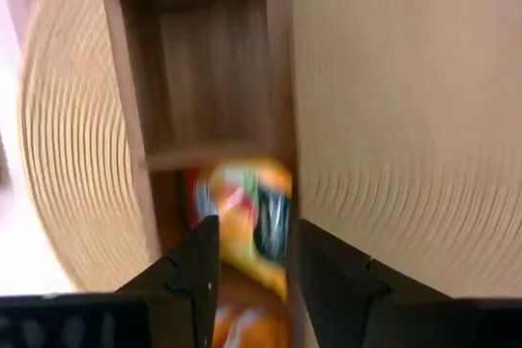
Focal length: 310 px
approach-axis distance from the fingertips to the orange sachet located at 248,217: 3.2 centimetres.
